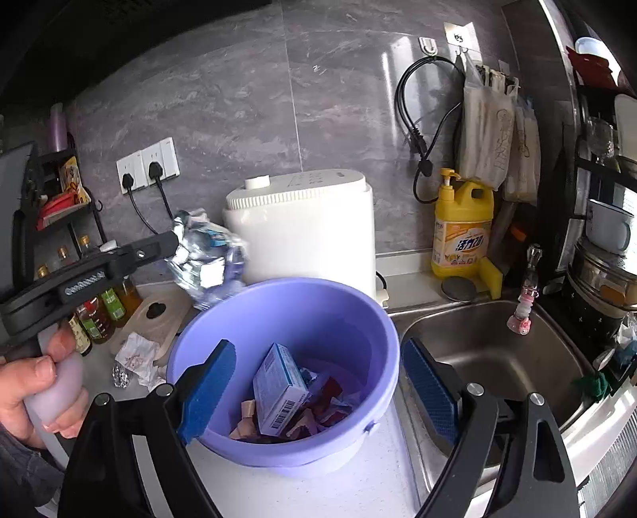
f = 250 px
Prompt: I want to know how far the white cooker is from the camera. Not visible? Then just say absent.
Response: 27.0 cm.

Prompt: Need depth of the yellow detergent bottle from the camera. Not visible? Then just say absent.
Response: 43.5 cm.

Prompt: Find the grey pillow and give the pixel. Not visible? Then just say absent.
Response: absent

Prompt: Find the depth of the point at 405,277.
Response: 54.1 cm.

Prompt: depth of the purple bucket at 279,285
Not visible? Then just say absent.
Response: 26.7 cm.

